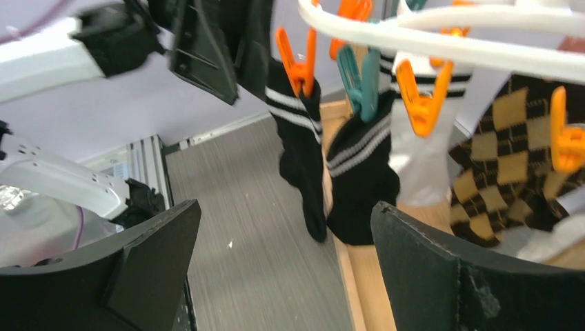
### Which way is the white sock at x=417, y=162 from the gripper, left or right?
right

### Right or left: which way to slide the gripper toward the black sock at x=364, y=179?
right

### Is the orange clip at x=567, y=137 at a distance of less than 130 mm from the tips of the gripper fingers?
no

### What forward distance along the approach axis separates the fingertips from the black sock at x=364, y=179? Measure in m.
roughly 0.093 m

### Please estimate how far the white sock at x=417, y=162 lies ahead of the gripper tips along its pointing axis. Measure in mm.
roughly 158 mm

